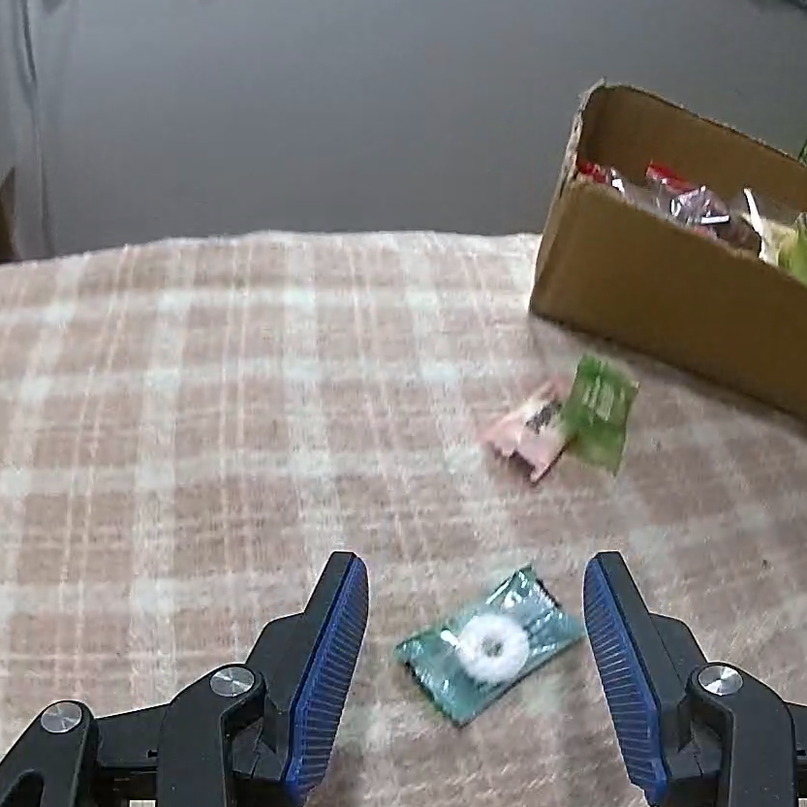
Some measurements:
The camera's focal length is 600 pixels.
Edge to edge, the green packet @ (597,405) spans 0.024 meters.
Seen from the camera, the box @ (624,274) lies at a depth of 0.212 meters.
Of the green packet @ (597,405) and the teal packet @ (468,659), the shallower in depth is the teal packet.
